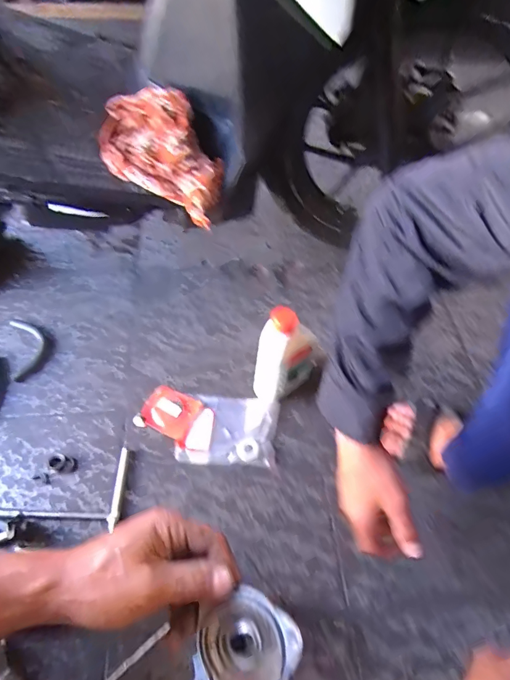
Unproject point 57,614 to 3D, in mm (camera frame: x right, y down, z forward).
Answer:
(-134, 186, 273)

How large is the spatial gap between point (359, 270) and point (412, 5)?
0.329 m

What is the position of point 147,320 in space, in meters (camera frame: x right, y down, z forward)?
(-0.201, -0.036, 0.767)

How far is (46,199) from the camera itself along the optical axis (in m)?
0.519

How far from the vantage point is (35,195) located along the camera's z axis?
20.09 inches

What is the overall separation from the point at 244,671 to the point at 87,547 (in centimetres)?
13.7

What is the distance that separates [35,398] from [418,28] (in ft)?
2.428

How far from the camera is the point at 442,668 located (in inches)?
19.60

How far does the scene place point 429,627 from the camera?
0.524 metres

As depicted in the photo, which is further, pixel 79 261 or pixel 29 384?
pixel 79 261

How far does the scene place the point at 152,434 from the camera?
2.091ft

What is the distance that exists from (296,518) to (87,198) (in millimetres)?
510

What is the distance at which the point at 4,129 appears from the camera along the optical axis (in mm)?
506

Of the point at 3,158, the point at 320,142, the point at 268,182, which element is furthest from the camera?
the point at 268,182

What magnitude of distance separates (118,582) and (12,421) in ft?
1.520

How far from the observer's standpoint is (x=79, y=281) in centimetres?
80.8

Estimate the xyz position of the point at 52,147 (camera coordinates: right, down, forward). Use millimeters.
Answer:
(-252, -240, 514)

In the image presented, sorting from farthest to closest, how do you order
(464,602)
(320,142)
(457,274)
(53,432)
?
1. (320,142)
2. (53,432)
3. (464,602)
4. (457,274)

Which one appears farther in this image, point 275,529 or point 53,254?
point 53,254

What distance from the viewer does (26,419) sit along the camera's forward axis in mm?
642

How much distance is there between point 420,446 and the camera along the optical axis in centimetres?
61.5

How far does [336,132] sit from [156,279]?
1.433ft

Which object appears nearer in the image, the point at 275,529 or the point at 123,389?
the point at 275,529
